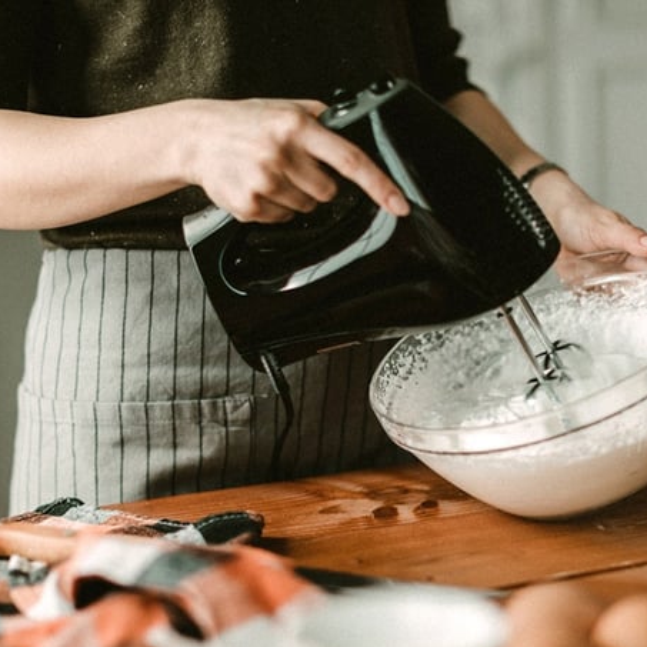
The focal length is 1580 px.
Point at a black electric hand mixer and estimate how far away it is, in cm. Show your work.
Pixel: (380, 247)
Endpoints: (209, 296), (534, 202)
Apparent size = sqrt((534 - 209)**2 + (296 - 202)**2) = 338 px
Real size ~ 18.7 cm
Depth = focal length * real size / apparent size = 1580 * 18.7 / 338 = 87.4 cm
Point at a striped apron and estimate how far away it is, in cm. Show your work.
Pixel: (167, 392)
Endpoints: (24, 360), (410, 457)
Apparent size = sqrt((410 - 24)**2 + (457 - 360)**2) = 398 px
Real size ~ 27.6 cm
Depth = focal length * real size / apparent size = 1580 * 27.6 / 398 = 109.6 cm
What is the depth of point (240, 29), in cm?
107.5
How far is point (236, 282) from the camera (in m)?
0.908
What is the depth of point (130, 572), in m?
0.775
